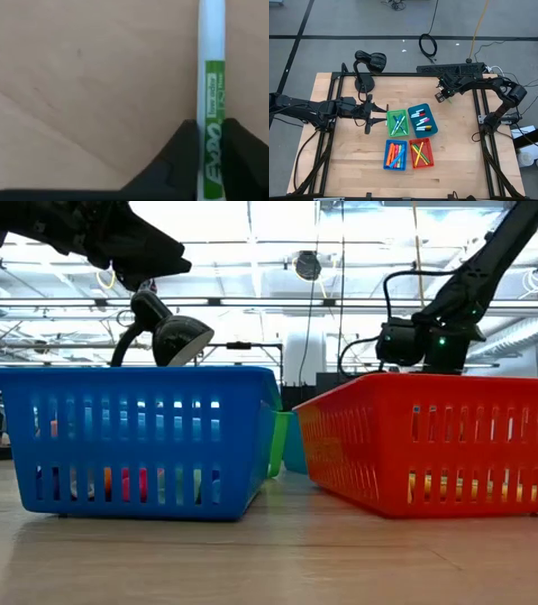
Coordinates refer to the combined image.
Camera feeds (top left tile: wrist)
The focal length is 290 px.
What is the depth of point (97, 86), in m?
0.109
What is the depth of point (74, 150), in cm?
11.1
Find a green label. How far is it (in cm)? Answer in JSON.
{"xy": [214, 133], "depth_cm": 9.9}
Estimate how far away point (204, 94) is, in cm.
10.3
